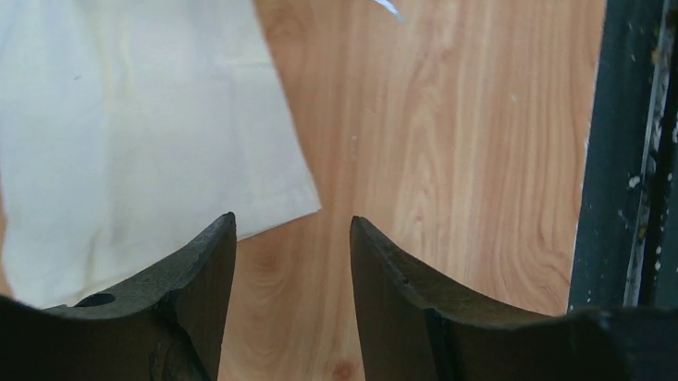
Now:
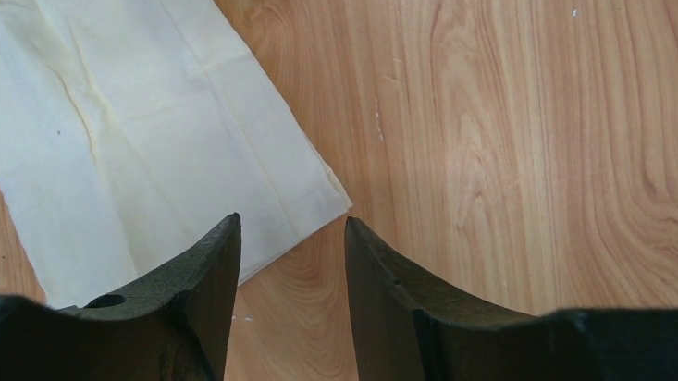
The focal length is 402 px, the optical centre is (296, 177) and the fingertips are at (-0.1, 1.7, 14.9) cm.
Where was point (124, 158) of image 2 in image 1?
[131, 116]
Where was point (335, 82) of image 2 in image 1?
[327, 104]
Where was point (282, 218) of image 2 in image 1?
[258, 205]
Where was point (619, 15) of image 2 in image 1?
[542, 108]
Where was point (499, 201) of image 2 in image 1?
[434, 227]
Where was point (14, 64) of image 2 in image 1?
[55, 5]
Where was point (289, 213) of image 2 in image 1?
[265, 202]
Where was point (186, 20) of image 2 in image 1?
[228, 19]
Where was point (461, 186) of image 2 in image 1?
[407, 209]
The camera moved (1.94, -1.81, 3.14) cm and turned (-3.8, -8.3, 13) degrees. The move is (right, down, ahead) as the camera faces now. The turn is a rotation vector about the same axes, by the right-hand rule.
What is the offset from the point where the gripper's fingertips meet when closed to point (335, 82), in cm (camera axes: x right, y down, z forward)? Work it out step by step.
In image 1: (327, 104)
Lens distortion: small
With the camera's turn undone = (327, 104) rotated by (3.8, 8.3, -13) degrees = (366, 63)
Parallax in x = 366 - 335 = 31 px
Pixels from centre = 366 - 296 = 70 px
Depth = (focal length * move right - pixels from centre * move ahead) / parallax = (402 * 1.94 - 70 * 3.14) / 31 = (779.88 - 219.8) / 31 = 560.08 / 31 = 18.1 cm
Right of the camera = (x - centre x) * depth / focal length = (335 - 296) * 18.1 / 402 = 1.8 cm
Down from the camera = (y - centre y) * depth / focal length = (82 - 177) * 18.1 / 402 = -4.3 cm
From the fingertips = (right, down, depth) - fingertips = (1.8, -4.3, 18.1) - (-0.1, 1.7, 14.9) = (1.9, -6.0, 3.2) cm
Between the fingers? no
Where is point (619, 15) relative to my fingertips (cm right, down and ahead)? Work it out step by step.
In image 1: (542, 108)
Lens distortion: small, but the point shifts too little to triangulate reliably
Depth by eye ~ 14.9 cm
Right of the camera ~ 12.2 cm
Down from the camera ~ -6.1 cm
From the fingertips = (right, down, depth) - fingertips = (12.2, -6.1, 14.9) - (-0.1, 1.7, 14.9) = (12.3, -7.8, 0.0) cm
Between the fingers? no
